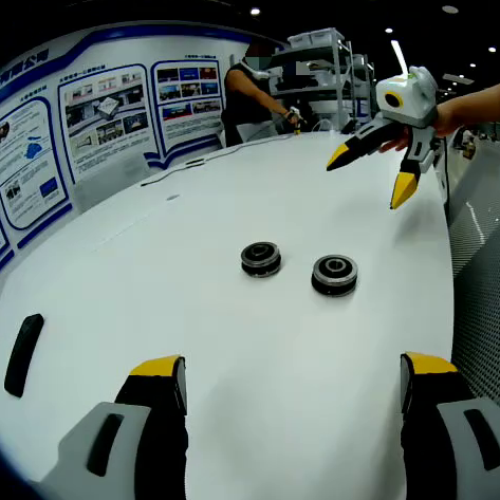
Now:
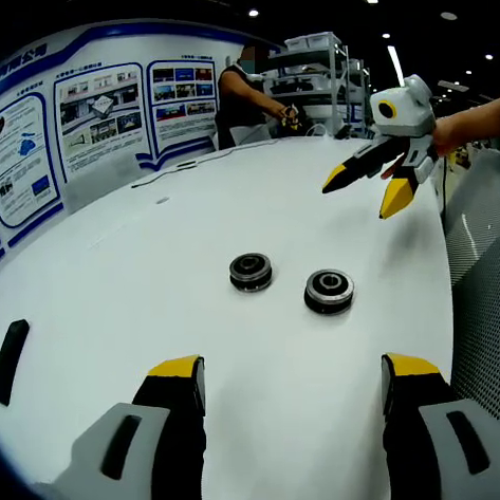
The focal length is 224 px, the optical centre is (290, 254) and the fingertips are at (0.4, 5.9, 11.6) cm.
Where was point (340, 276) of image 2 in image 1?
[344, 261]
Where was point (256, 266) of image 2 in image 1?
[266, 253]
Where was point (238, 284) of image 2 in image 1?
[249, 270]
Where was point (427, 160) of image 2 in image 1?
[431, 153]
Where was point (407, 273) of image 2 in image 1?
[410, 257]
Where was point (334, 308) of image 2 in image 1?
[339, 289]
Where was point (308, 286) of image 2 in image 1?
[314, 270]
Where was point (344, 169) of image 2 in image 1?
[346, 150]
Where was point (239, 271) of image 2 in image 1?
[250, 258]
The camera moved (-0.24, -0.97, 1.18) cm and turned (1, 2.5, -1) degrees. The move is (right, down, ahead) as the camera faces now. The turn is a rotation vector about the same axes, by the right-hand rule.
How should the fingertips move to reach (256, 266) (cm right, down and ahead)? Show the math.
Match in image 1: (266, 253)
Lens distortion: small
Corrected for the turn = (266, 253) rotated by (-1, -2.5, 1) degrees = (256, 256)
Shift in y = 256 - 266 = -10 px
Pixels from centre = 256 - 254 = 2 px
Depth = (focal length * move down - pixels from centre * move ahead) / shift = (224 * (-0.97) - 2 * 1.18) / (-10) = (-217.28 - 2.36) / (-10) = -219.64 / (-10) = 22.0 cm
Right of the camera = (x - centre x) * depth / focal length = (256 - 290) * 22.0 / 224 = -3.3 cm
Down from the camera = (y - centre y) * depth / focal length = (266 - 254) * 22.0 / 224 = 1.2 cm
Offset = (right, down, depth) - fingertips = (-3.3, 1.2, 22.0) - (0.4, 5.9, 11.6) = (-3.7, -4.7, 10.4) cm
If I closed now, would that point be between the fingertips? no
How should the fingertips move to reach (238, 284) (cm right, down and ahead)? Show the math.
Match in image 1: (249, 270)
Lens distortion: small
Corrected for the turn = (249, 270) rotated by (-1, -2.5, 1) degrees = (238, 273)
Shift in y = 273 - 284 = -11 px
Pixels from centre = 273 - 254 = 19 px
Depth = (focal length * move down - pixels from centre * move ahead) / shift = (224 * (-0.97) - 19 * 1.18) / (-11) = (-217.28 - 22.42) / (-11) = -239.7 / (-11) = 21.8 cm
Right of the camera = (x - centre x) * depth / focal length = (238 - 290) * 21.8 / 224 = -5.1 cm
Down from the camera = (y - centre y) * depth / focal length = (284 - 254) * 21.8 / 224 = 2.9 cm
Offset = (right, down, depth) - fingertips = (-5.1, 2.9, 21.8) - (0.4, 5.9, 11.6) = (-5.5, -3.0, 10.2) cm
If I closed now, would that point be between the fingertips? no
